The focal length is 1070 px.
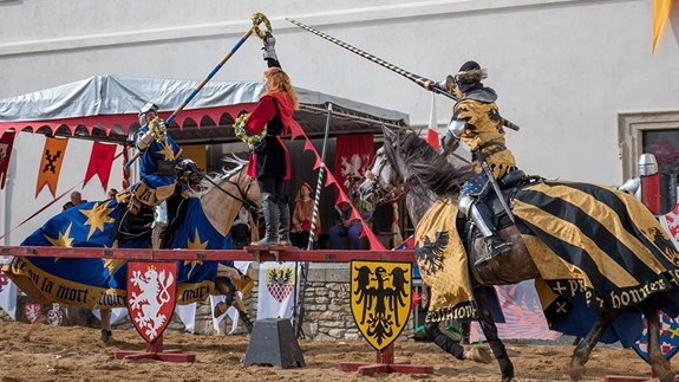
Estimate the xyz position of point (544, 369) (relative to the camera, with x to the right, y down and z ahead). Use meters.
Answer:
(1.85, 1.61, 9.67)

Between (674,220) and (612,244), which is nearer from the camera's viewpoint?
(612,244)

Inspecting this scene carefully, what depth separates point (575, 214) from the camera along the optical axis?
741 cm

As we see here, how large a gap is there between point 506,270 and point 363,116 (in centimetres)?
645

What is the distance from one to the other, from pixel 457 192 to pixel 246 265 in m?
5.55

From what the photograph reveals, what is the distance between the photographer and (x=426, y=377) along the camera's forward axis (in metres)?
8.80

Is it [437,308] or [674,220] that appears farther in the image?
[674,220]

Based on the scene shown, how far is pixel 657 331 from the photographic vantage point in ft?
24.7

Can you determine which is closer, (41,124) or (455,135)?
(455,135)

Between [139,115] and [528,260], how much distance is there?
5365mm

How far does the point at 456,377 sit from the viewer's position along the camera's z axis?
8888mm

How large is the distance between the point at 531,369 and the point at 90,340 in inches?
220

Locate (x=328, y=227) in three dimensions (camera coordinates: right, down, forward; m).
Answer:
(-0.17, 0.57, 16.86)

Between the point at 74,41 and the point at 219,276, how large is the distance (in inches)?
322

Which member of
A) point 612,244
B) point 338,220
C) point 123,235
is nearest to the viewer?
point 612,244

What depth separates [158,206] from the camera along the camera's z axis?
11.2 metres

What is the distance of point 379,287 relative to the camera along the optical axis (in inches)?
347

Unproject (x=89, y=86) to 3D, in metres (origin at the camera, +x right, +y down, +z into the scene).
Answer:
(-3.04, -1.26, 13.08)

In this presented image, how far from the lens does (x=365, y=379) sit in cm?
865

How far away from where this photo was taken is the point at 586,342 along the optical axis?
7.54 meters

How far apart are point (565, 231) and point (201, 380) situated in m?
3.16

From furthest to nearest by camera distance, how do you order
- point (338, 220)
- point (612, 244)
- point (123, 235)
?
1. point (338, 220)
2. point (123, 235)
3. point (612, 244)

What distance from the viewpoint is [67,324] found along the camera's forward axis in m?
14.9
